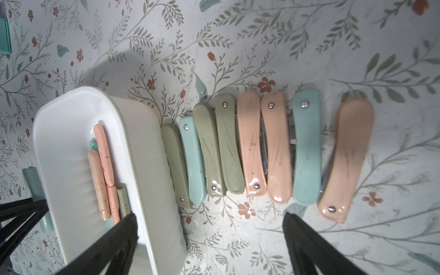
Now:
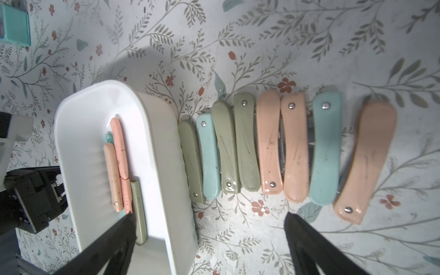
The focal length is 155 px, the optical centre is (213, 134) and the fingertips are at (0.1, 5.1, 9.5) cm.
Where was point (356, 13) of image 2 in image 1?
[330, 9]
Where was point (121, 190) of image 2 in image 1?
[107, 198]
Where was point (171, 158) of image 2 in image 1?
[153, 163]
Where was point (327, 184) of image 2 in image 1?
[310, 183]
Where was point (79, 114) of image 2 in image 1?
[59, 121]
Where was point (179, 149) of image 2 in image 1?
[163, 154]
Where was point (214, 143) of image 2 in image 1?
[197, 147]
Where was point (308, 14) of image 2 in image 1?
[284, 11]
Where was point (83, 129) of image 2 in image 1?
[65, 136]
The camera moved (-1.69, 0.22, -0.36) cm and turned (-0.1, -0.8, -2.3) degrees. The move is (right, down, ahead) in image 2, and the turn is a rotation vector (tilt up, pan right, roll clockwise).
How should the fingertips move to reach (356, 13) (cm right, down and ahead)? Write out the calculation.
Same point in image 1: (330, 9)
Lens distortion: small
Corrected for the turn = (330, 9) rotated by (0.1, 0.8, 2.3) degrees = (339, 12)
Parallax in x = 339 − 356 = -17 px
Pixels from centre = 339 − 213 = 126 px
Depth = (focal length × move right − pixels from centre × move ahead) / parallax = (155 × (-1.69) − 126 × (-0.36)) / (-17) = (-261.95 − (-45.36)) / (-17) = -216.59 / (-17) = 12.7 cm
Right of the camera ≈ 11.8 cm
Down from the camera ≈ -9.3 cm
Offset = (right, down, depth) − fingertips = (11.8, -9.3, 12.7) − (0.1, 5.1, 9.5) = (11.7, -14.4, 3.2) cm
Between the fingers? no
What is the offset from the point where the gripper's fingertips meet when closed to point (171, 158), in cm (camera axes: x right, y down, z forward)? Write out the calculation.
Same point in image 1: (153, 163)
Lens distortion: small
Corrected for the turn = (153, 163) rotated by (0.1, 0.8, 2.3) degrees = (154, 160)
Parallax in x = 154 − 171 = -17 px
Pixels from centre = 154 − 213 = -59 px
Depth = (focal length × move right − pixels from centre × move ahead) / parallax = (155 × (-1.69) − (-59) × (-0.36)) / (-17) = (-261.95 − 21.24) / (-17) = -283.19 / (-17) = 16.7 cm
Right of the camera ≈ -4.5 cm
Down from the camera ≈ 2.3 cm
Offset = (right, down, depth) − fingertips = (-4.5, 2.3, 16.7) − (0.1, 5.1, 9.5) = (-4.6, -2.8, 7.2) cm
Between the fingers? no
